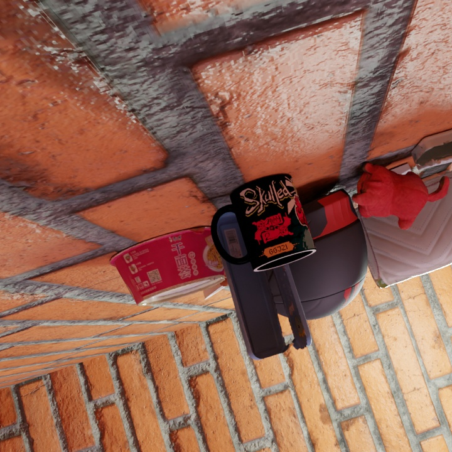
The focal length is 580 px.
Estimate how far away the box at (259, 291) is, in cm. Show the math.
Edges: (227, 204), (270, 356)
Physical size ≈ 21.1 cm
Size in the image = √((270 - 227)² + (356 - 204)²) = 158 px
Distance from the camera = focal length × physical size / size in the image = 580 × 21.1 / 158 = 77.5 cm
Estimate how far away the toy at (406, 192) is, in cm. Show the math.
Edges: (358, 181), (444, 197)
Physical size ≈ 12.1 cm
Size in the image = √((444 - 358)² + (197 - 181)²) = 87 px
Distance from the camera = focal length × physical size / size in the image = 580 × 12.1 / 87 = 80.7 cm
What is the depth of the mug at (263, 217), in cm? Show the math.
Edges: (213, 241), (304, 211)
Physical size ≈ 11.8 cm
Size in the image = √((304 - 213)² + (241 - 211)²) = 96 px
Distance from the camera = focal length × physical size / size in the image = 580 × 11.8 / 96 = 71.3 cm
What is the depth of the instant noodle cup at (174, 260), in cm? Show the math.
Edges: (123, 281), (217, 251)
Physical size ≈ 15.0 cm
Size in the image = √((217 - 123)² + (281 - 251)²) = 99 px
Distance from the camera = focal length × physical size / size in the image = 580 × 15.0 / 99 = 87.9 cm
